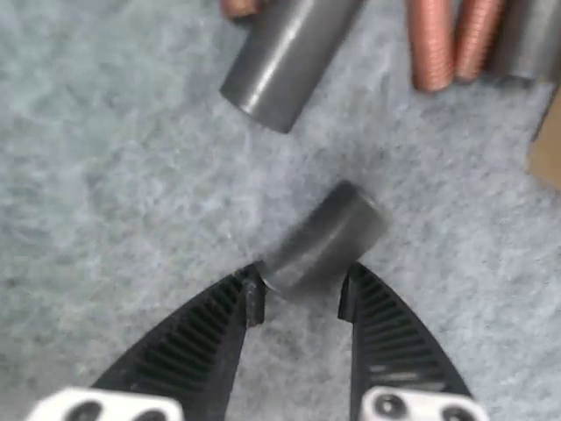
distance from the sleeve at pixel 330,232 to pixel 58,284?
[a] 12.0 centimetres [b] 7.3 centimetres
b
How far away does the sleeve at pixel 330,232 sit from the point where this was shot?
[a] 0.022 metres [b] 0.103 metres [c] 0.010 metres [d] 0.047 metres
b
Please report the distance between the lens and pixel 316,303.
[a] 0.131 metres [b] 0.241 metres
a
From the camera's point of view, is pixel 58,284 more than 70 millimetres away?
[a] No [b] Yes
b
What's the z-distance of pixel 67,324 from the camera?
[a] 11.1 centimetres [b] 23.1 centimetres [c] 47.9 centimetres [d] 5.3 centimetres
a
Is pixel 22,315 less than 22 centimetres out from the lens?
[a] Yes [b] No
a
